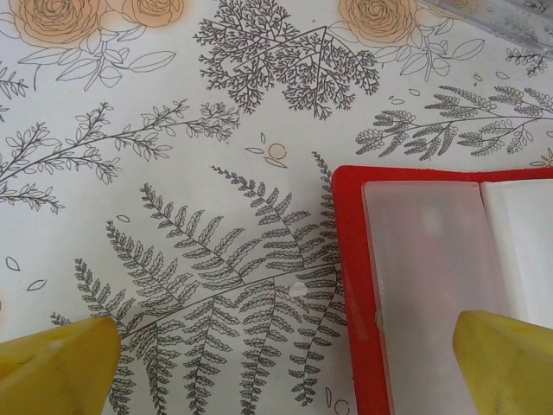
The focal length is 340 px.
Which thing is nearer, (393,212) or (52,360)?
(52,360)

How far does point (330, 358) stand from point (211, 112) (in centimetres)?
11.2

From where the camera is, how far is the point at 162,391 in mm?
122

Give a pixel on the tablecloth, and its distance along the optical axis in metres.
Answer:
[172, 172], 0.138 metres

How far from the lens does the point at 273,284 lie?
0.439ft

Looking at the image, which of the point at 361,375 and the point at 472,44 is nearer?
the point at 361,375

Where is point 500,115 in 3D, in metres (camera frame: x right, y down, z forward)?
(0.106, -0.044, 0.159)

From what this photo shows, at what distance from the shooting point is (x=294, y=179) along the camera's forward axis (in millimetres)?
143

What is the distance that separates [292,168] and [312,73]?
1.83 inches

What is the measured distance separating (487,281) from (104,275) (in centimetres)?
15.2

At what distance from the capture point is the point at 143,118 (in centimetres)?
14.2

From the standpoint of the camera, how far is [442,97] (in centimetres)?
15.8

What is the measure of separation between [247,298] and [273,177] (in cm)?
5.0

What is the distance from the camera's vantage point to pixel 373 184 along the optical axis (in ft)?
0.42

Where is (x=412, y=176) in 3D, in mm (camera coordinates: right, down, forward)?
(53, -13, 134)

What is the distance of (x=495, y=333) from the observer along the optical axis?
76 millimetres

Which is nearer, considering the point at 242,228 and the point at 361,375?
the point at 361,375

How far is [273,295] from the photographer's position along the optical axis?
13.3 centimetres
